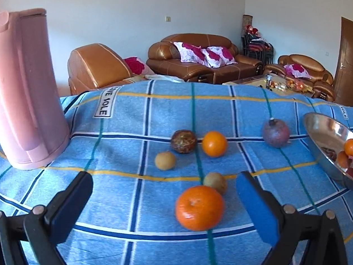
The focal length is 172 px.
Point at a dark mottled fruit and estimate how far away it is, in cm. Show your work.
Location: (183, 141)
Edges: (170, 141), (197, 141)
Size in the image = 197 - 170 = 27 px
True size: about 3.9 cm
Distance from the camera = focal length * true size / size in the image = 172 * 3.9 / 27 = 24.8 cm
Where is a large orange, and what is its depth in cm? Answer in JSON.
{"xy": [199, 208], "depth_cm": 13.7}
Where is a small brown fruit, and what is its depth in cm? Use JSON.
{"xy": [215, 182], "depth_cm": 18.5}
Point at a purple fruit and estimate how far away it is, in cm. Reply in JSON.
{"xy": [276, 133], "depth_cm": 23.7}
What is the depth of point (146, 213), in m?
0.165
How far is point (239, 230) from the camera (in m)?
0.142
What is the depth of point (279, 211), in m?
0.061
